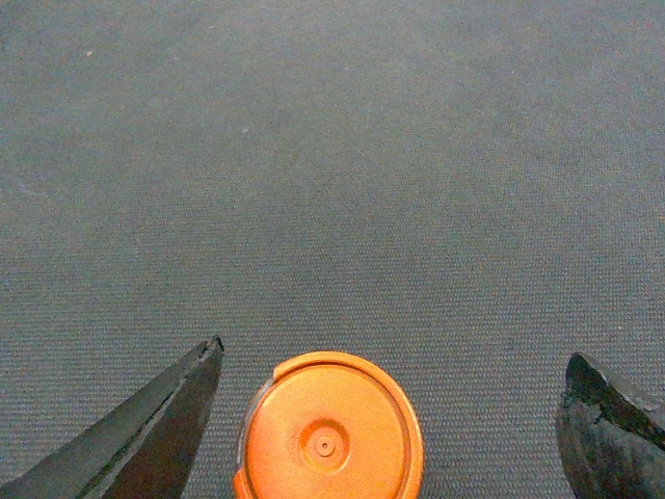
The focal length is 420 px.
Q: Depth-wise, how much farther is the spot at (178,322) than the spot at (309,415)? Measure in inches. Use a full sentence.
A: The additional distance from the camera to the spot at (178,322), beyond the spot at (309,415), is 4.1 inches.
Q: i need the depth for the orange cap at (330,432)
Measure in inches. Use a full sentence.
A: In this image, the depth of the orange cap at (330,432) is roughly 3.9 inches.
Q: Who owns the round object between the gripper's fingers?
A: The photo can't show who owns it.
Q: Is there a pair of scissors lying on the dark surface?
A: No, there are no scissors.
Q: Nearer to camera: the spot at (144,40), or the spot at (250,473)? Use a full sentence.
A: In the comparison between the spot at (144,40) and the spot at (250,473), the closer to the camera is the spot at (250,473).
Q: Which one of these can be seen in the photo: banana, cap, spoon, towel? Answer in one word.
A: Cap
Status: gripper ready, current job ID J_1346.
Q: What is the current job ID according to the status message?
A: The current job ID is J_1346.
